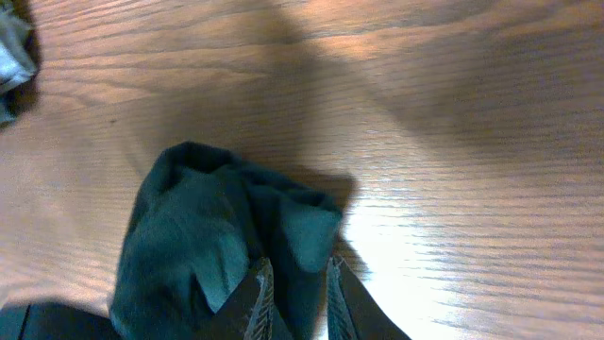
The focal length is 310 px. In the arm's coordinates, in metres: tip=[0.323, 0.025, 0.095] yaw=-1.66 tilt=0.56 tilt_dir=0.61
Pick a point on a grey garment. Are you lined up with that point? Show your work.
Grey garment: pixel (17, 66)
Where the gripper would land: (362, 221)
Error right in the picture ≈ -0.337 m
Error up in the picture ≈ 0.131 m
Picture right, in the arm's axes = (cos(yaw), sin(yaw)) = (cos(-1.66), sin(-1.66)) = (-0.089, -0.996)
Picture up, in the arm's axes = (-sin(yaw), cos(yaw)) = (0.996, -0.089)
Move = error right × picture right + error up × picture up = -0.337 × (-0.089, -0.996) + 0.131 × (0.996, -0.089) = (0.160, 0.324) m
Goal = tip + move = (0.323, 0.025) + (0.160, 0.324) = (0.483, 0.349) m
Distance to move = √(0.160² + 0.324²) = 0.361 m
Lined up (within 0.02 m)? 0.361 ≥ 0.02, so no
